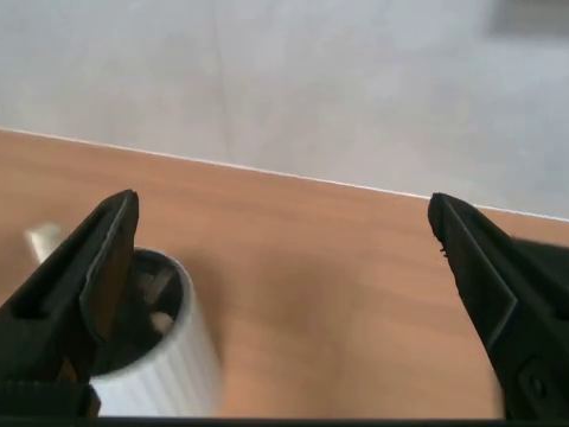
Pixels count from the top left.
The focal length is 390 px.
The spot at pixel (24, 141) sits 1022 mm from the camera.
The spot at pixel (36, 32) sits 759 mm from the camera.
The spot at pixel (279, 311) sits 593 mm from the camera.
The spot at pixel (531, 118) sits 620 mm from the camera.
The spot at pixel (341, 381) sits 509 mm from the camera.
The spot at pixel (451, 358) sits 531 mm from the camera.
